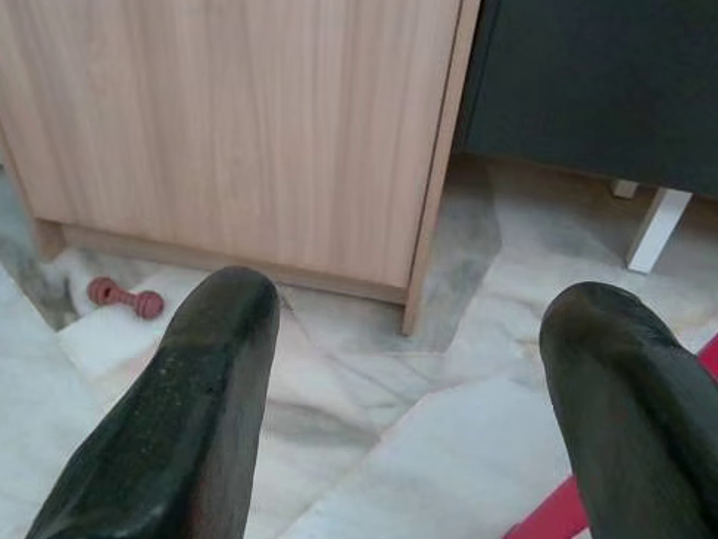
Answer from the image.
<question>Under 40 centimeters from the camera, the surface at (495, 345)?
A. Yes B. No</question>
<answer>B. No</answer>
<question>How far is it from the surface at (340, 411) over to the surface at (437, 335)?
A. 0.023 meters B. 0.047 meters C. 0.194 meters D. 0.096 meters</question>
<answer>C. 0.194 meters</answer>
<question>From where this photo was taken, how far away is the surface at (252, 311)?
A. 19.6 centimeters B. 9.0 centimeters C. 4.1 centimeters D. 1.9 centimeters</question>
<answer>B. 9.0 centimeters</answer>
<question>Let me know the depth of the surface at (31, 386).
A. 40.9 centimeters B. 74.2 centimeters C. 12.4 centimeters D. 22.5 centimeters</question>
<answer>B. 74.2 centimeters</answer>
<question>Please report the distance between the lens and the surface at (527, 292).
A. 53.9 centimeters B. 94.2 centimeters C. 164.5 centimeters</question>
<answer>B. 94.2 centimeters</answer>
